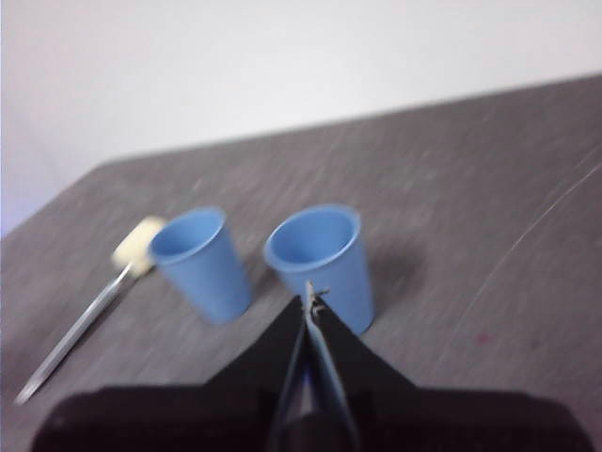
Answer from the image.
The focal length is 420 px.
**Question:** The distance from the gripper fingertips to the cup at x=193, y=253 is what?
**Answer:** Roughly 28.4 cm.

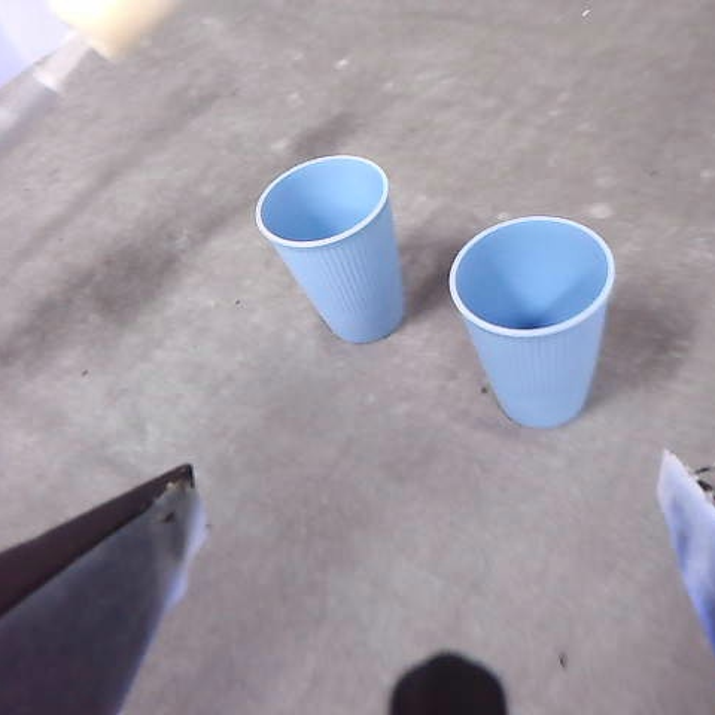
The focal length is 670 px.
**Question:** The distance from the gripper fingertips to the blue ribbed cup at x=325, y=215 is what?
**Answer:** Roughly 34.3 cm.

